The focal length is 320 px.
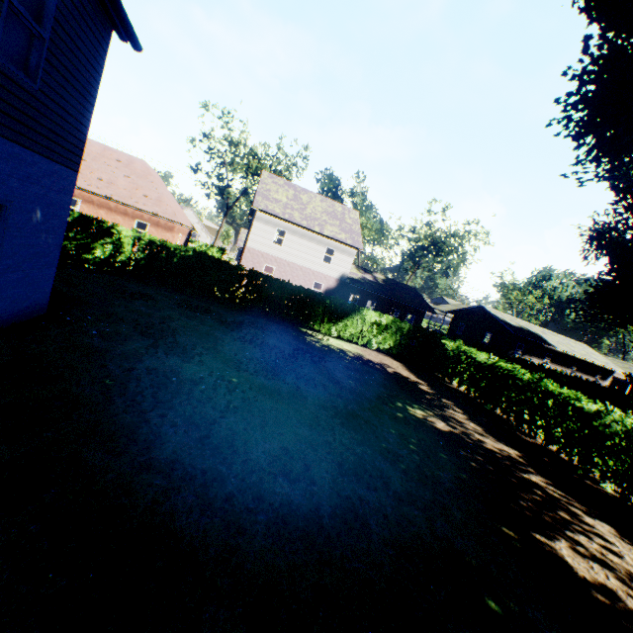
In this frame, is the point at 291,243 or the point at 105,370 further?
the point at 291,243

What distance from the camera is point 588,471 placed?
30.6 ft

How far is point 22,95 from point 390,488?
899cm

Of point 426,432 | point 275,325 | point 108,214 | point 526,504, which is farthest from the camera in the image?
point 108,214

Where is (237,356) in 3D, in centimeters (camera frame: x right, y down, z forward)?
(-240, 122, 966)

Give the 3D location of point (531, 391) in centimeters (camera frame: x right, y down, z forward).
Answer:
(803, 279, 1182)

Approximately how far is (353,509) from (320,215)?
98.5 feet

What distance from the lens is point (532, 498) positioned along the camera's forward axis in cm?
712

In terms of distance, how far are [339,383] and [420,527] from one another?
19.1 feet

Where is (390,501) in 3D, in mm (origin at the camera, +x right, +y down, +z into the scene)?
(1219, 3067, 5234)

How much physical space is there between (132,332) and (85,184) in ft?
77.1

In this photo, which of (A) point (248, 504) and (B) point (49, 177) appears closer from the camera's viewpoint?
(A) point (248, 504)

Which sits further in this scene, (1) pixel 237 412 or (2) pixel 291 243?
(2) pixel 291 243

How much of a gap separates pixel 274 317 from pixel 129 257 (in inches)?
310

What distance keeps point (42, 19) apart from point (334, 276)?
26839 mm

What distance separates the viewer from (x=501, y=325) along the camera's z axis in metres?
39.2

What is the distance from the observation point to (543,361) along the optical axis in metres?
43.3

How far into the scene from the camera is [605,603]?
4.64 m

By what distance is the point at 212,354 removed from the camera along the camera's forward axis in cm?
906

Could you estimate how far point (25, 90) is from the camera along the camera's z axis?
16.9ft

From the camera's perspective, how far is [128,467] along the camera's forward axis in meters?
4.07

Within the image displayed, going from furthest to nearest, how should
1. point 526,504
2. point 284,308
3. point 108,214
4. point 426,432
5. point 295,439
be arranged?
point 108,214, point 284,308, point 426,432, point 526,504, point 295,439

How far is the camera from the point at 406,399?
11453mm
